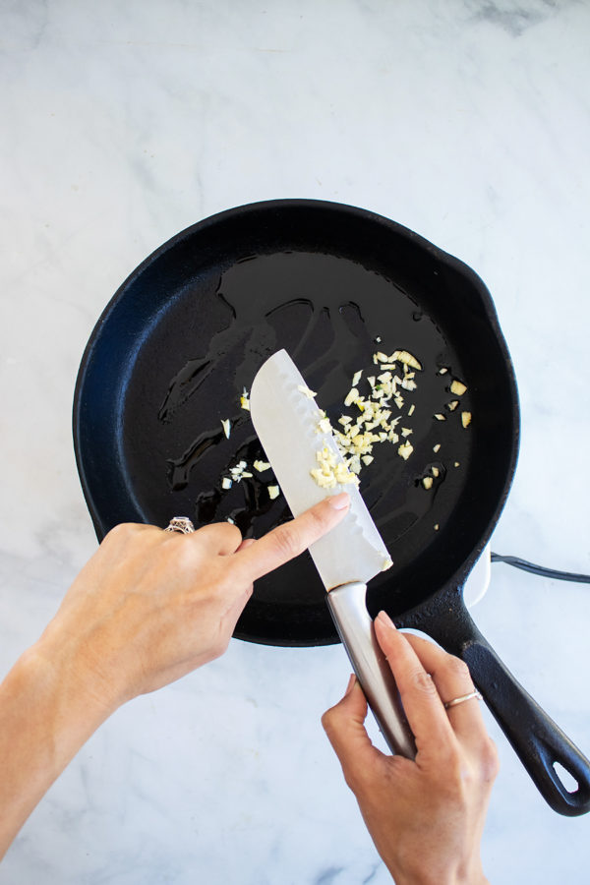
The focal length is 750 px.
Roughly how far is the knife handle at x=371, y=666 from the santoku knife at x=335, y=548 in the actual scene? Give it in mm. Tell me briefly.
Roughly 82mm in a straight line.

Please tell me the depth of the knife handle at x=371, y=666 as seen from the camera. Give it in mm. Tell me briefly.
Somewhere near 443mm.

whether the point at x=240, y=113 is farther from the viewer than the santoku knife
Answer yes or no.
Yes

Estimate how far from the lens the point at x=353, y=163 is. Give it in mm. Answer in a sentence.
It's roughly 607mm from the lens.

Is distance camera to the point at x=423, y=335 smaller than 1300mm? Answer yes or no.
Yes

